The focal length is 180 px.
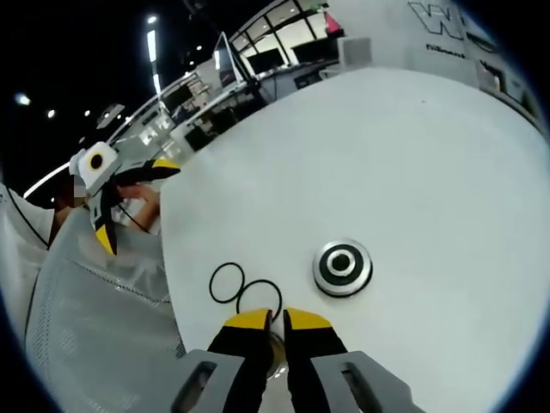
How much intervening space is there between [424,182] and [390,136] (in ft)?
0.35

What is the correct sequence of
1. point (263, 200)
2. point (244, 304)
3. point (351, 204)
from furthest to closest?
point (263, 200)
point (351, 204)
point (244, 304)

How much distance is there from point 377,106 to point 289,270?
1.209 ft

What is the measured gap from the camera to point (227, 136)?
0.49 m

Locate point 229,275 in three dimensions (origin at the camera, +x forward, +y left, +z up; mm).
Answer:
(170, 48, -57)

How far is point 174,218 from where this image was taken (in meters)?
0.30

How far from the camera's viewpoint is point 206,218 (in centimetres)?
25.0

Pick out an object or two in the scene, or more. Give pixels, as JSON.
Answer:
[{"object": "rings", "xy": [228, 282]}]

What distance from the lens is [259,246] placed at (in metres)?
0.18

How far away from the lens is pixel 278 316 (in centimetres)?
12.7

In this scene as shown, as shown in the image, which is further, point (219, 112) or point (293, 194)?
point (219, 112)

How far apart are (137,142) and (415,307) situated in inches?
222.18

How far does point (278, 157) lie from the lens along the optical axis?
276mm

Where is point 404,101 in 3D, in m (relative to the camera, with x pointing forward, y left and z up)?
(0.268, -0.285, 0.264)

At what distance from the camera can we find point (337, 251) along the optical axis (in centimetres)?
12.1

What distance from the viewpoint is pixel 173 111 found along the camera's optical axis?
255.3 centimetres

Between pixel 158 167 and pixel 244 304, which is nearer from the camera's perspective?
pixel 244 304

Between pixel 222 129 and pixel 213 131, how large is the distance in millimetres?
238
